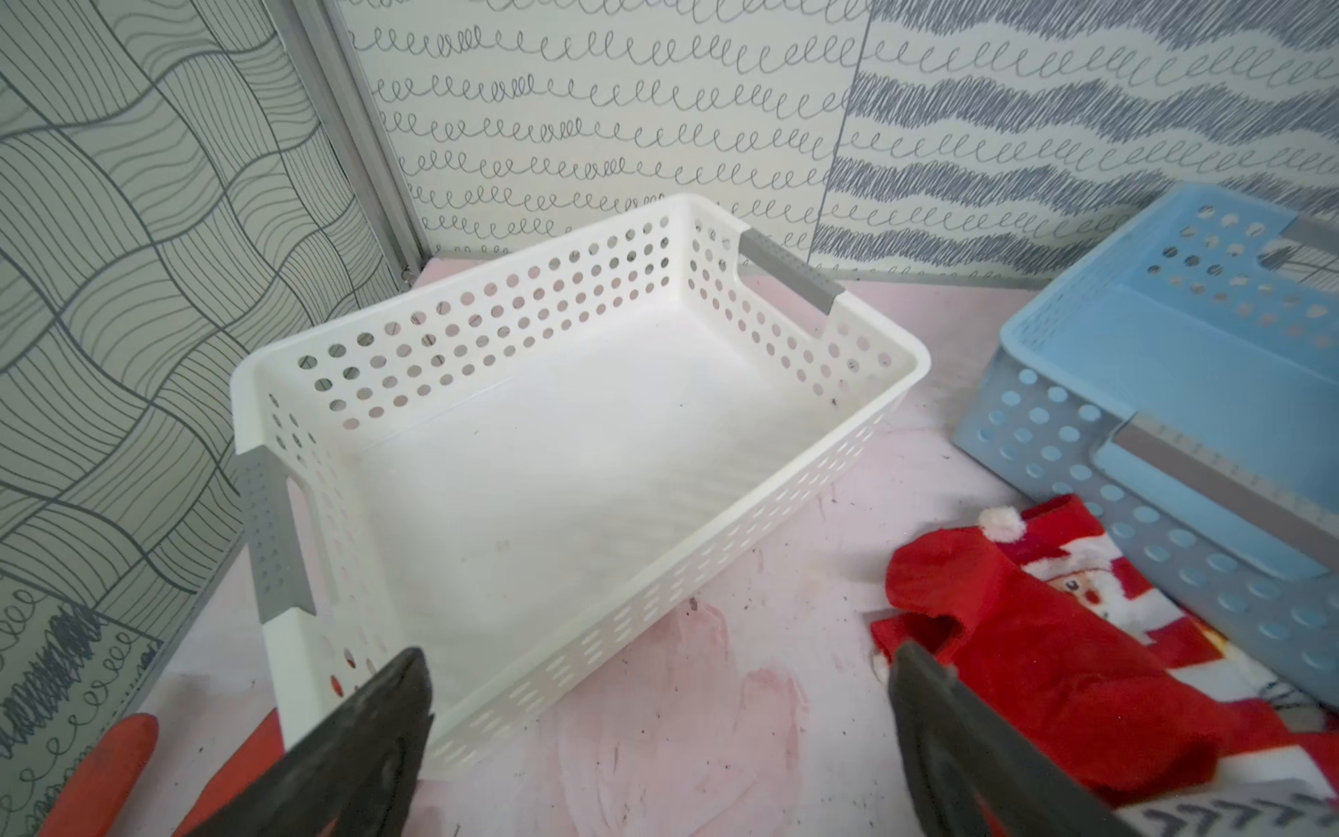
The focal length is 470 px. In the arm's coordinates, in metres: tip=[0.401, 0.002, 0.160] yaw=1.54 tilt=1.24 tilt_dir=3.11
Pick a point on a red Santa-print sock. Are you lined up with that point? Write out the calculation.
Red Santa-print sock: at (1051, 651)
Going straight down, the gripper lands at: (662, 786)
Offset right in the image ~ 0.166 m
Offset up in the image ~ 0.039 m
Image right, in the arm's axes = (cos(yaw), sin(yaw)) = (cos(1.54), sin(1.54)) = (0.031, 1.000)
Image up, in the arm's axes = (-sin(yaw), cos(yaw)) = (-1.000, 0.031)
Move = offset right * image right + offset up * image up = 0.166 * (0.031, 1.000) + 0.039 * (-1.000, 0.031) = (-0.034, 0.167) m
New position = tip + move = (0.401, 0.002) + (-0.034, 0.167) = (0.367, 0.169) m
Length of the move = sqrt((-0.034)**2 + 0.167**2) = 0.170 m
Lined up (within 0.02 m)? 0.170 >= 0.02, so no
